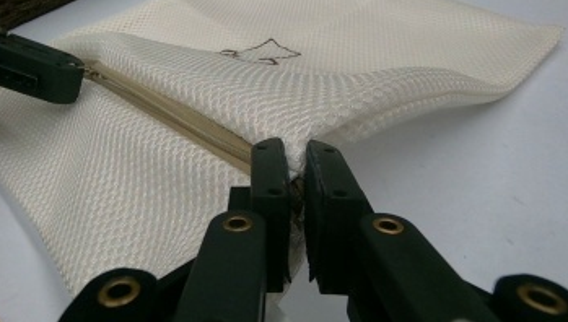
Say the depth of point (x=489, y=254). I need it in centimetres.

approximately 17.0 centimetres

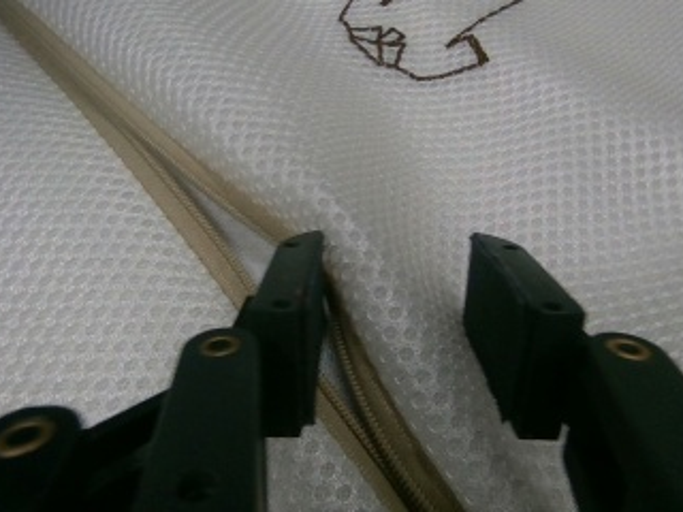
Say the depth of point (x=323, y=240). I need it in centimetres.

approximately 10.3 centimetres

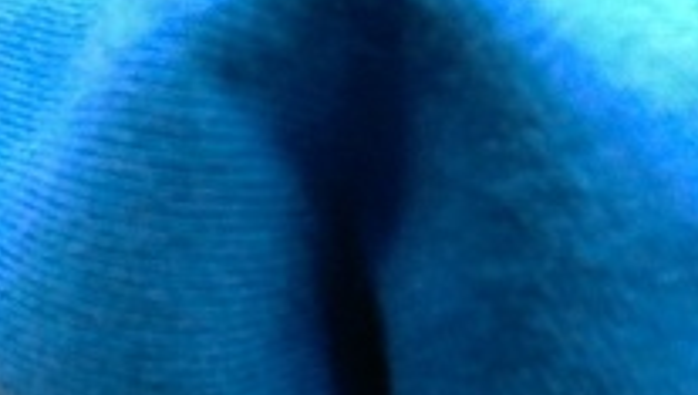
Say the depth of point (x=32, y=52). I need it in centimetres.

approximately 5.9 centimetres

